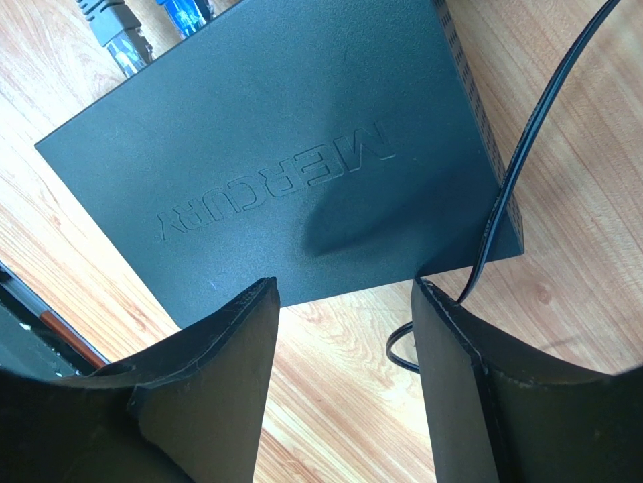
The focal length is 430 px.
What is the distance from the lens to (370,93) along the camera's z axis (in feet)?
0.39

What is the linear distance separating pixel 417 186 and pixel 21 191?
0.22 m

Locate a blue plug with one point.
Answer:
[180,15]

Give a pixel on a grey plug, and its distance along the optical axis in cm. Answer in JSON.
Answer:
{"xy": [120, 40], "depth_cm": 14.2}

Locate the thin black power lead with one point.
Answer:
(530, 135)

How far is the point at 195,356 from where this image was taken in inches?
3.30

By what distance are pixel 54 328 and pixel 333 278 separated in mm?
255

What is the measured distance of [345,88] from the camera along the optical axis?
0.396 ft

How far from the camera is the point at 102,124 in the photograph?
0.517 feet

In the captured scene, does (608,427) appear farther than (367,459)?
No

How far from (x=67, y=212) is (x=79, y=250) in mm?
24

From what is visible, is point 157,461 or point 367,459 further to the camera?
point 367,459

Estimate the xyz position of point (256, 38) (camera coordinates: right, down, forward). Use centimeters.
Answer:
(-1.8, -5.7, 12.3)

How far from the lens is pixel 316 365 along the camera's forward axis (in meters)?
0.23

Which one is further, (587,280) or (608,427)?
(587,280)

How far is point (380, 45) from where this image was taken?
0.367ft

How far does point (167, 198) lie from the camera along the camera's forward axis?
0.544 ft

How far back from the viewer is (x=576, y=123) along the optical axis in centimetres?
12.9

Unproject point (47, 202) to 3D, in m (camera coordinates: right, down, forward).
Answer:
(-0.147, -0.021, 0.239)

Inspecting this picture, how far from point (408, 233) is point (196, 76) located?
0.270ft
